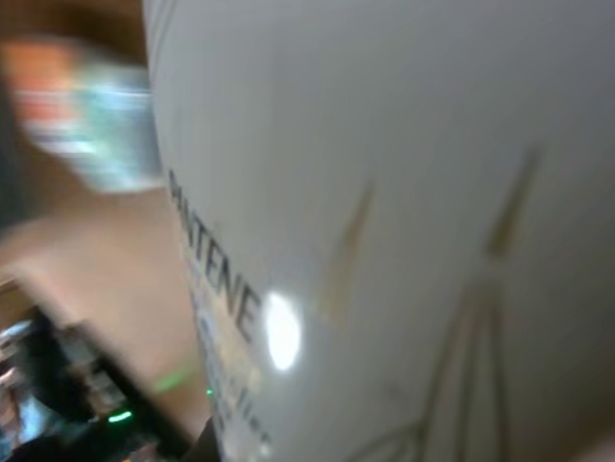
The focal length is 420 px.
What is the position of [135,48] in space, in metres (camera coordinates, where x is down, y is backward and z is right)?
(-0.102, -0.228, -0.096)

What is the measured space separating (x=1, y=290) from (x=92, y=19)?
7.790 feet

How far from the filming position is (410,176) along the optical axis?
6.0cm

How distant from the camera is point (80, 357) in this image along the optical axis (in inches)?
24.00

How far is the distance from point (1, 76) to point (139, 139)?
28.6 centimetres

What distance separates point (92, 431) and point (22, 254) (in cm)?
41.5

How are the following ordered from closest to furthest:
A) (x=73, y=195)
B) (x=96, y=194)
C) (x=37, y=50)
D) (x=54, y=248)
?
(x=37, y=50)
(x=96, y=194)
(x=73, y=195)
(x=54, y=248)

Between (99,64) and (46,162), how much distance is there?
0.838 feet

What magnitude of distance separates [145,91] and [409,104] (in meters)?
0.220

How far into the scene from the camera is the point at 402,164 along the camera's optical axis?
0.060 metres

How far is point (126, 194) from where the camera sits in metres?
0.320

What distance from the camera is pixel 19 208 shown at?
20.04 inches

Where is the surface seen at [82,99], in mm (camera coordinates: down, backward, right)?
(-73, -227, -125)

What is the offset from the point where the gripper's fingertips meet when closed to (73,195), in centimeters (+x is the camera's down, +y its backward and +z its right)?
(-7.0, -31.5, -23.2)

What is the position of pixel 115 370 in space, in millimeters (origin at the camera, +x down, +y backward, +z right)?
(195, -573, -268)

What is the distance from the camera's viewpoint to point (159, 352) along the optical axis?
1.391ft

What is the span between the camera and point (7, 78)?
0.403m

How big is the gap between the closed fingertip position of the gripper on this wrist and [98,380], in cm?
58.0

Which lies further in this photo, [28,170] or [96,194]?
[28,170]

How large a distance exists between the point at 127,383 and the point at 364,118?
23.52 inches

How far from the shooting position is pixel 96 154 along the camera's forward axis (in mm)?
242

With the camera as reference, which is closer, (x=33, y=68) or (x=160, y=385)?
(x=33, y=68)

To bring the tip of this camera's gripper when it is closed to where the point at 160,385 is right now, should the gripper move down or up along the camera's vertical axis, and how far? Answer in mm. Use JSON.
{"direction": "down", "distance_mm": 144}

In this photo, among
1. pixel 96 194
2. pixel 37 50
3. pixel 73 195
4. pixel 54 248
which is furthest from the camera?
pixel 54 248

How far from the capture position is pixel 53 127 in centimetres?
26.4
